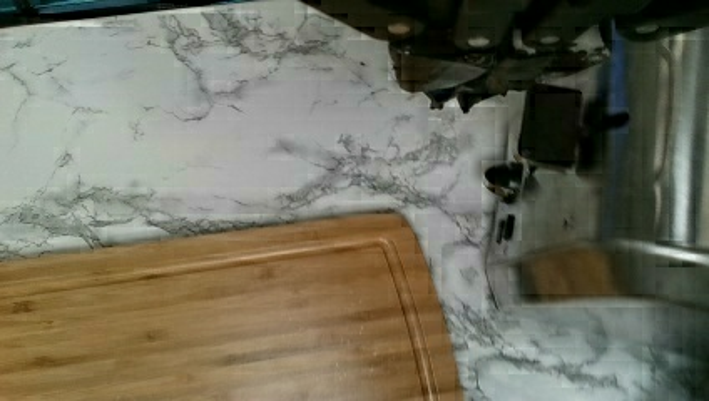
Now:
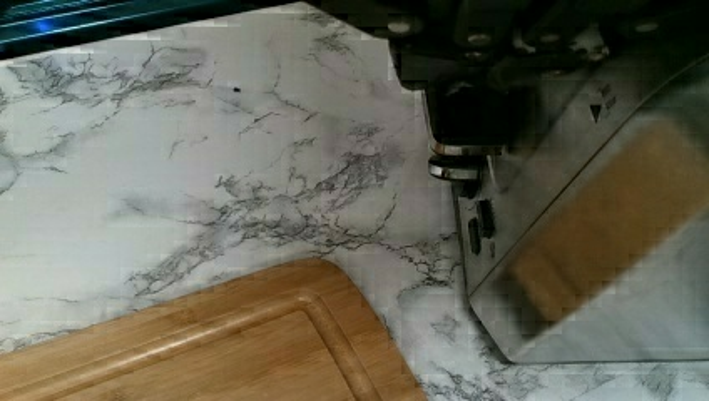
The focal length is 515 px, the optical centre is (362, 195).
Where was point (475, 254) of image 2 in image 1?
[497, 243]
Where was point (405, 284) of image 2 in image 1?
[450, 240]
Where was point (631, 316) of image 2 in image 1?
[571, 314]
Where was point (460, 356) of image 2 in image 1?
[473, 294]
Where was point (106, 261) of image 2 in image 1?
[264, 182]
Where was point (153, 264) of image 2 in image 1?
[292, 190]
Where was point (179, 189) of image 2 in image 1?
[313, 139]
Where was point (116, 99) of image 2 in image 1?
[277, 57]
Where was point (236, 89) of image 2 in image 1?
[362, 63]
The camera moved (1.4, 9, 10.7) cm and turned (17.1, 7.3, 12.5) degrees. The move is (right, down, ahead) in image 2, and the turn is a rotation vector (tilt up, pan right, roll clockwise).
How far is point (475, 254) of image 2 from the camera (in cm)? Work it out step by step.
Match in image 1: (497, 243)
Lens distortion: small
Without the rotation = (497, 243) rotated by (-17.1, -7.3, -12.5) degrees = (460, 377)
Parallax in y = 377 - 254 = 123 px
Pixels from centre = 377 - 195 = 182 px
Depth = (focal length * move down - pixels from centre * move ahead) / parallax = (515 * 9 - 182 * 10.7) / 123 = (4635 - 1947.4) / 123 = 2687.6 / 123 = 21.9 cm
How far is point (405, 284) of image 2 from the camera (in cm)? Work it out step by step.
Match in image 1: (450, 240)
Lens distortion: small
Without the rotation = (450, 240) rotated by (-17.1, -7.3, -12.5) degrees = (413, 386)
Parallax in y = 386 - 284 = 102 px
Pixels from centre = 386 - 195 = 191 px
Depth = (focal length * move down - pixels from centre * move ahead) / parallax = (515 * 9 - 191 * 10.7) / 102 = (4635 - 2043.7) / 102 = 2591.3 / 102 = 25.4 cm
